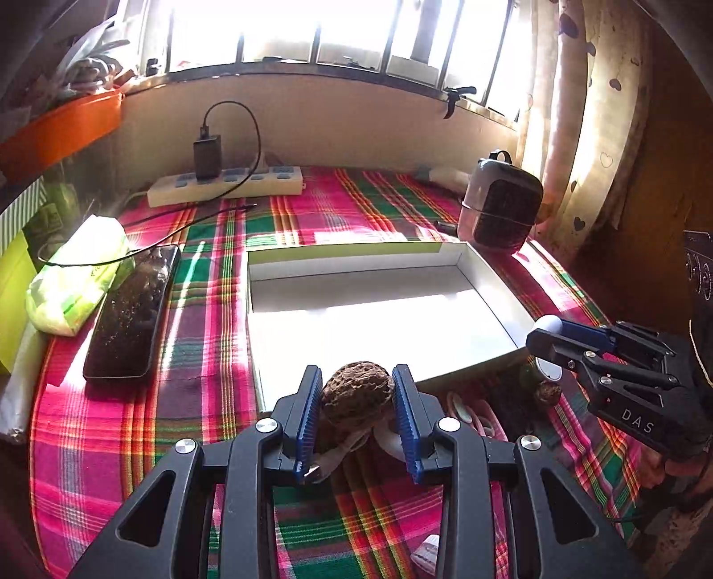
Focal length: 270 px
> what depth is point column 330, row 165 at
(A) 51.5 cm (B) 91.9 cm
A
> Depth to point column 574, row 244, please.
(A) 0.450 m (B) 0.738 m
B
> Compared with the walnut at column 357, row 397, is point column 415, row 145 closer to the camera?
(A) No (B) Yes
A
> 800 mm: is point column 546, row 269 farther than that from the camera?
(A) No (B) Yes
A
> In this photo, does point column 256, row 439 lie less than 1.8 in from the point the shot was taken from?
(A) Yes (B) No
B
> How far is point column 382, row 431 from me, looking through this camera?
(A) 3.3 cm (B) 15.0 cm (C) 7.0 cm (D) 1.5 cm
B
